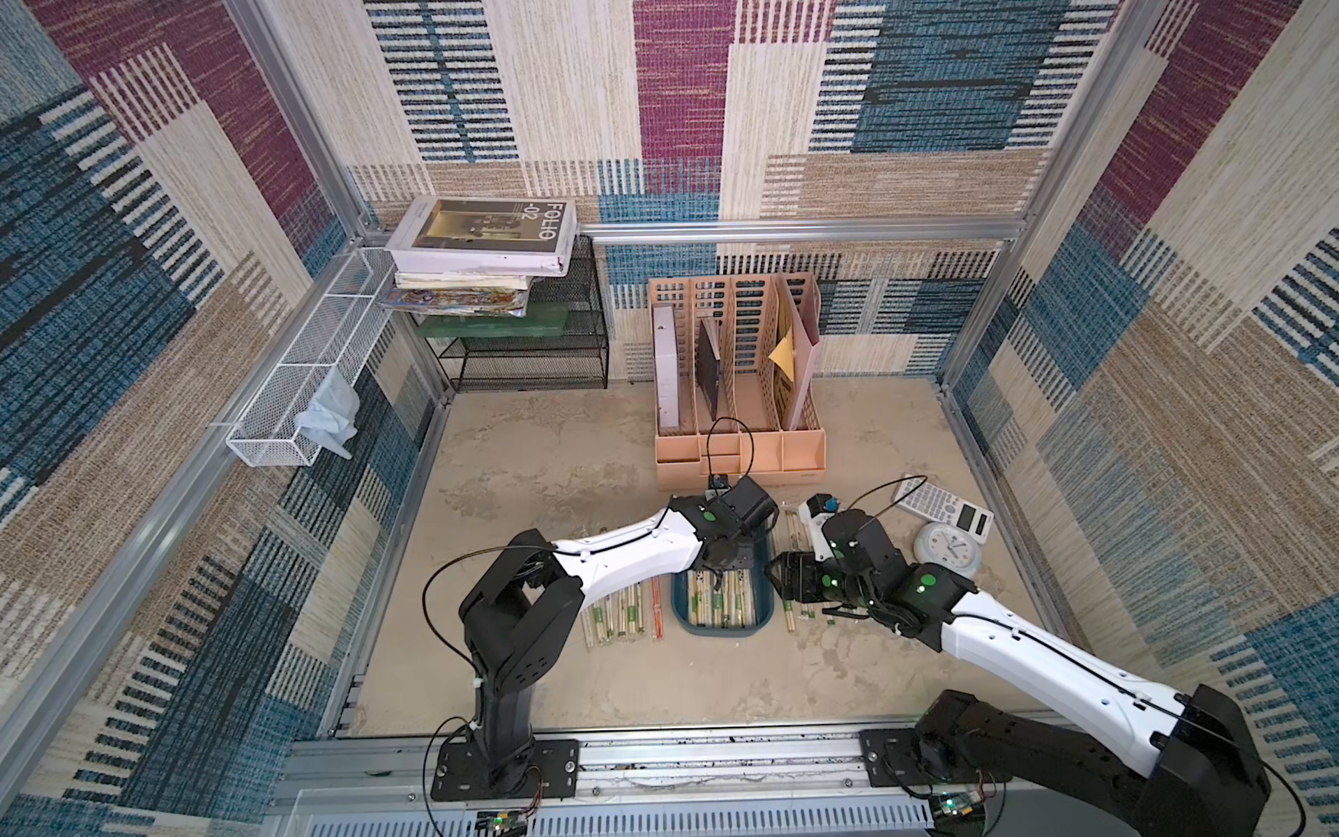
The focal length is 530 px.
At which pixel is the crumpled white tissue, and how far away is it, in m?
(328, 420), 0.673 m
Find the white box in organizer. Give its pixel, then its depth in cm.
(664, 319), 107.6 cm
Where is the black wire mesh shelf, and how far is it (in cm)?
(578, 360), 122.1 cm
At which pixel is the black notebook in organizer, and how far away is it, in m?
(709, 376), 1.085 m
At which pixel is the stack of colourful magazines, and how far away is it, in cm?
(455, 294), 83.9 cm
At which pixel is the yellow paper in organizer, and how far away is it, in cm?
(782, 355), 91.3 cm
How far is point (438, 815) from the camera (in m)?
0.720
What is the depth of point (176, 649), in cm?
60.2
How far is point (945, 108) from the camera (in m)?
0.822
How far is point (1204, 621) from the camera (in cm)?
67.1
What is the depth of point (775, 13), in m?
0.722
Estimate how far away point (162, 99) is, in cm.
59.4
